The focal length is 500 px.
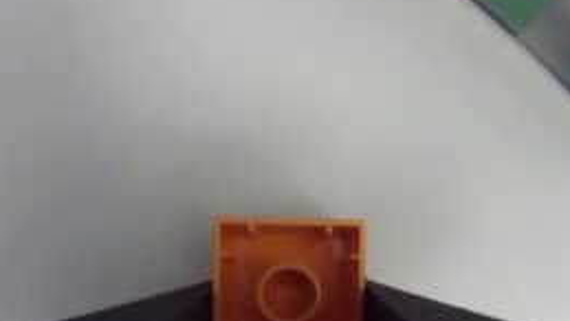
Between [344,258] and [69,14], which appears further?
[69,14]

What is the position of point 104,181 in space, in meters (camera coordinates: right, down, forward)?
(-0.048, 0.005, 0.126)

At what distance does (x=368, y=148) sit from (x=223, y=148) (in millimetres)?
38

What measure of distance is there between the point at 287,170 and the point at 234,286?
37 mm

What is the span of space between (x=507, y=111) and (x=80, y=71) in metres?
0.122

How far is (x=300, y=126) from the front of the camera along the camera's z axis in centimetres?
13.0

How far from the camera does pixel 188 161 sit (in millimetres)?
128

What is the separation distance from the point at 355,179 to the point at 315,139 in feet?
0.047

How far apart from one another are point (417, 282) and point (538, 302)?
0.036 m

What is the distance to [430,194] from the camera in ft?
0.413

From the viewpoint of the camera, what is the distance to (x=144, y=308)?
7.6 centimetres

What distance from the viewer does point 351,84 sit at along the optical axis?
133 mm

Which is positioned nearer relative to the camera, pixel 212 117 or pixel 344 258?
pixel 344 258

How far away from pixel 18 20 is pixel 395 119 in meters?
0.119

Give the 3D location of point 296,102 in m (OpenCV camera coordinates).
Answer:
(0.003, -0.015, 0.132)

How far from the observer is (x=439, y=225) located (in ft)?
0.407

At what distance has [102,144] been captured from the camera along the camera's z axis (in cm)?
12.9

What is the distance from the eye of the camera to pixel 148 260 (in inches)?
4.79

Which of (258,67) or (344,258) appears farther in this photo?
(258,67)

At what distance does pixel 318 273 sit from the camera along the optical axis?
0.333 ft

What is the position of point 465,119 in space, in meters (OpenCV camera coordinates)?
(0.049, -0.011, 0.131)
